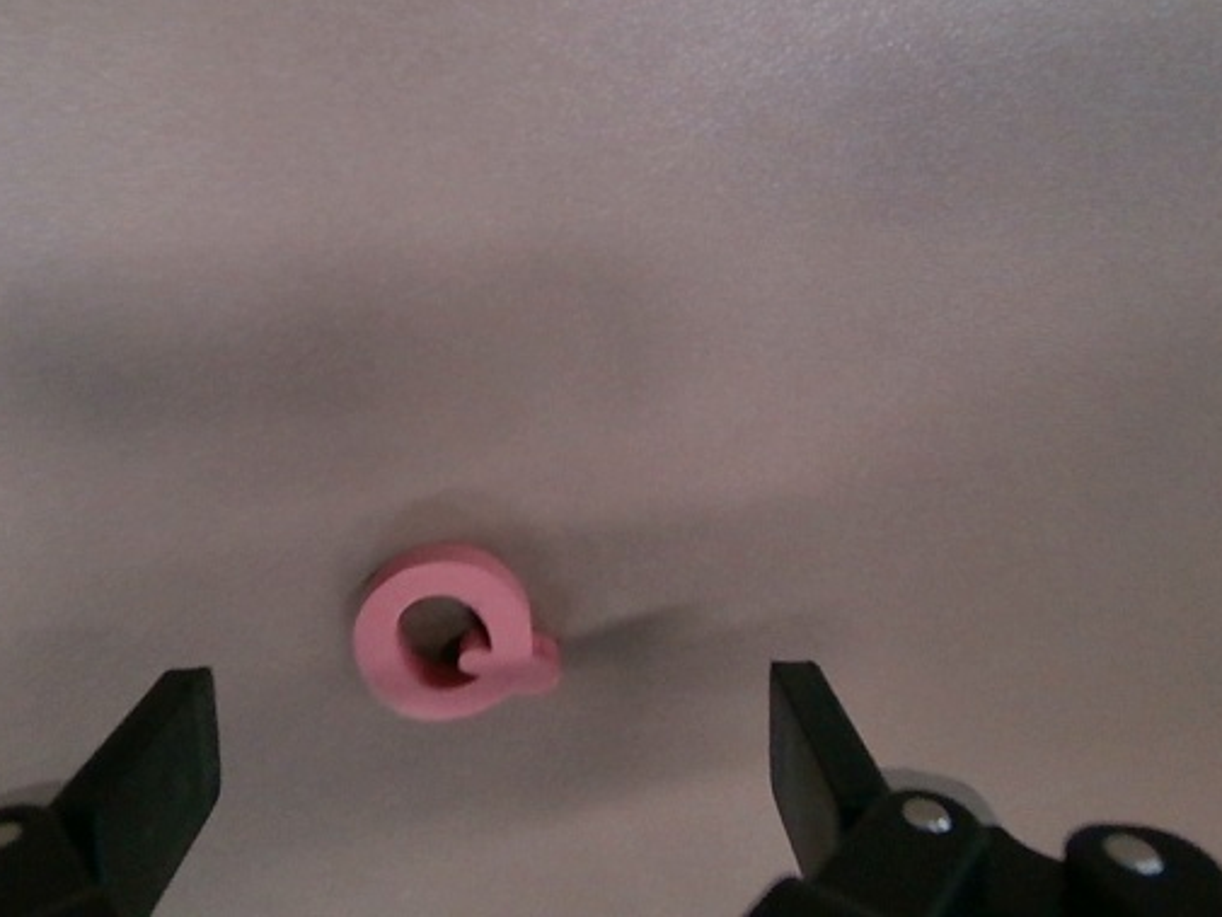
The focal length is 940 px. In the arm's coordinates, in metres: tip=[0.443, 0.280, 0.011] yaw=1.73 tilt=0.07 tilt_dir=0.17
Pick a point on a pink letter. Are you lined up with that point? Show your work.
Pink letter: pixel (451, 635)
Spot straight below the gripper: (495, 656)
Error right in the picture ≈ -0.009 m
Error up in the picture ≈ 0.001 m
Picture right, in the arm's axes = (cos(yaw), sin(yaw)) = (cos(1.73), sin(1.73)) = (-0.159, 0.987)
Picture up, in the arm's axes = (-sin(yaw), cos(yaw)) = (-0.987, -0.159)
Move = error right × picture right + error up × picture up = -0.009 × (-0.159, 0.987) + 0.001 × (-0.987, -0.159) = (0.000, -0.009) m
New position = tip + move = (0.443, 0.280) + (0.000, -0.009) = (0.443, 0.271) m
Distance to move = √(0.000² + (-0.009)²) = 0.009 m
Lined up (within 0.02 m)? 0.009 < 0.02, so yes
